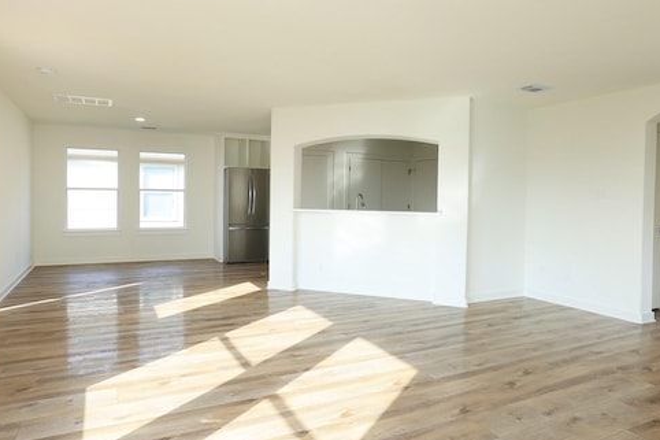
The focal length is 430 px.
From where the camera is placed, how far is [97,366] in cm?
315

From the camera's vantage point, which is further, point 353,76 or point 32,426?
point 353,76

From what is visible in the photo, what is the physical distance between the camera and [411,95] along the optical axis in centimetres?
516

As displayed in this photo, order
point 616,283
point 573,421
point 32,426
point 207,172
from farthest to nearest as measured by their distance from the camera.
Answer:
point 207,172
point 616,283
point 573,421
point 32,426

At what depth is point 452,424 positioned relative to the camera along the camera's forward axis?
2.62 meters

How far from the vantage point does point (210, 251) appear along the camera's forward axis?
8.81m

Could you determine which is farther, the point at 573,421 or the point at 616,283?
the point at 616,283

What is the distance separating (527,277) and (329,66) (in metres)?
4.03

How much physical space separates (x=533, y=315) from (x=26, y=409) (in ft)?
15.9

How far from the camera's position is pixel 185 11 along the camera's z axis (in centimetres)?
272

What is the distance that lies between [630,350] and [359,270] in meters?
2.89

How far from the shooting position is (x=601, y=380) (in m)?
3.37

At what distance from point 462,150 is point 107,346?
4.35 meters

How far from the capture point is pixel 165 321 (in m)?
4.34

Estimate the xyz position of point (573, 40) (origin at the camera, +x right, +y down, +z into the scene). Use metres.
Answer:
(1.79, -1.34, 3.33)

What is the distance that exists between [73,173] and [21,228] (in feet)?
5.79

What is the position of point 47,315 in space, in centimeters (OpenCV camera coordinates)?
(-299, 101, 435)

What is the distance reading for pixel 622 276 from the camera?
5.14 m

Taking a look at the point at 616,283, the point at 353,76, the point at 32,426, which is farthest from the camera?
the point at 616,283

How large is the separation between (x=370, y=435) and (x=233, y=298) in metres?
3.35

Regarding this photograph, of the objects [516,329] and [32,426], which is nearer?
[32,426]

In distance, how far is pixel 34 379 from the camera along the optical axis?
9.48 feet

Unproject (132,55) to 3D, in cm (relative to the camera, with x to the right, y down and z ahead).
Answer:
(-172, -142, 355)
